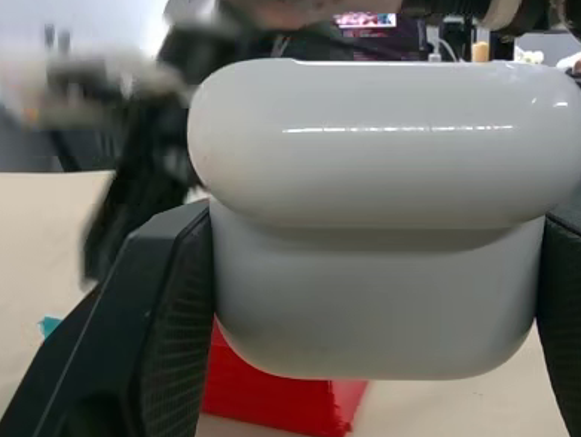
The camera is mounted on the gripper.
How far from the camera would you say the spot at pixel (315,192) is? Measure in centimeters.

7.5 cm

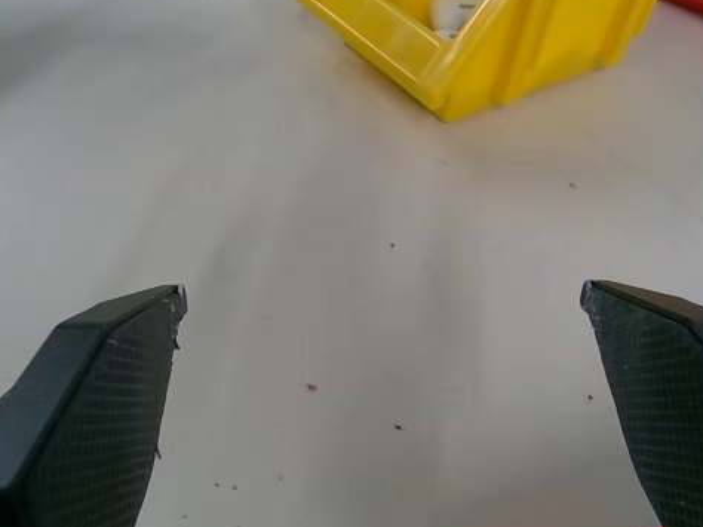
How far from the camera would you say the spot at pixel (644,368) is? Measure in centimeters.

8.2 cm

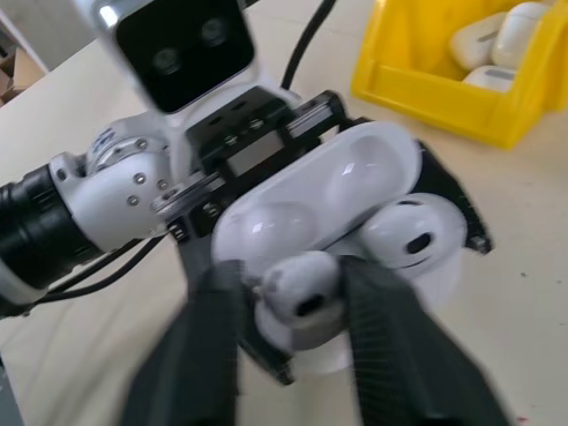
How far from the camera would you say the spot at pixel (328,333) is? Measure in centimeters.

10.5 cm

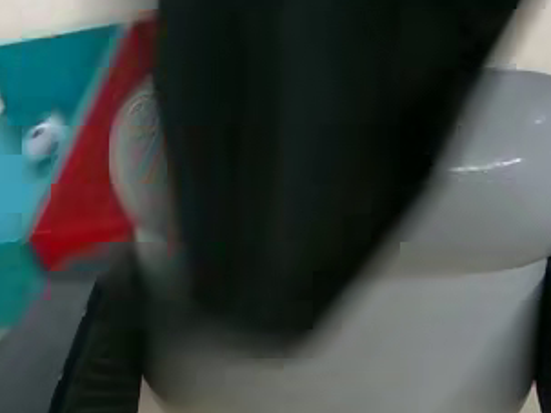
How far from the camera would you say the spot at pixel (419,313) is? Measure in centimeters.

8.3 cm

